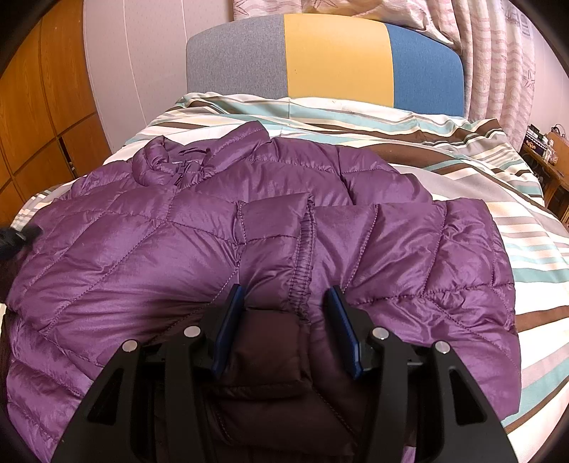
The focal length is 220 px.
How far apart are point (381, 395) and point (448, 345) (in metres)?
0.040

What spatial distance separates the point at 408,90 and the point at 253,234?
2.749 feet

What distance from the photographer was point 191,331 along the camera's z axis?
2.90 inches

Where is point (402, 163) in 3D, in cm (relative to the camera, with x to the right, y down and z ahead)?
(15.1, -9.6, 23.8)

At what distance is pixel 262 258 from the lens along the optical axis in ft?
0.408

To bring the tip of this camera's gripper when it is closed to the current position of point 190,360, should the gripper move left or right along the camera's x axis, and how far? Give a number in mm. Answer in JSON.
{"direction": "left", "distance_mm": 32}

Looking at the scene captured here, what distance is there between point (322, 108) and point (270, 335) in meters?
0.689

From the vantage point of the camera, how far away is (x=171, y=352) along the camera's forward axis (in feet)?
0.203

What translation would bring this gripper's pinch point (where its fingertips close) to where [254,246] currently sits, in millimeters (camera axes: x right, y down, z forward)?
(-18, -32, 1)

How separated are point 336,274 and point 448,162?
0.239 meters

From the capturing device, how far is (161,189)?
178 millimetres

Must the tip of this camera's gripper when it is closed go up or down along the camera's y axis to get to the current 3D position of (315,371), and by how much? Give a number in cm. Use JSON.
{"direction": "down", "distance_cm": 2.4}

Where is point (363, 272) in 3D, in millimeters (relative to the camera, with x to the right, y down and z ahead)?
(44, 19, 116)

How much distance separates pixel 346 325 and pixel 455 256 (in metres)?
0.087

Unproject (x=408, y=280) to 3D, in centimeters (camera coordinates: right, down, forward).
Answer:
(6.7, 2.2, 10.4)

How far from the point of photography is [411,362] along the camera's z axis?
61 mm

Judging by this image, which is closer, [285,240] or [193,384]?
[193,384]

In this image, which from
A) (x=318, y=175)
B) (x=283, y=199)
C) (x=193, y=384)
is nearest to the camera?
(x=193, y=384)

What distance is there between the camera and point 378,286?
109 millimetres

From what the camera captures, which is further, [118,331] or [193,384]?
[118,331]

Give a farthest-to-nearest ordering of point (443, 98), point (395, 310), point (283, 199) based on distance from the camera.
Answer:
point (443, 98) > point (283, 199) > point (395, 310)

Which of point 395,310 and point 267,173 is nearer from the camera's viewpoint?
point 395,310

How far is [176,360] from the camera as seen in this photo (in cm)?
5.8

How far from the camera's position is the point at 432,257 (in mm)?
109

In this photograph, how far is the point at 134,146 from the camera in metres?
0.393

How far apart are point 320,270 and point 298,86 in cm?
72.2

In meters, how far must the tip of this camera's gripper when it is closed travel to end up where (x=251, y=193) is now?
0.084
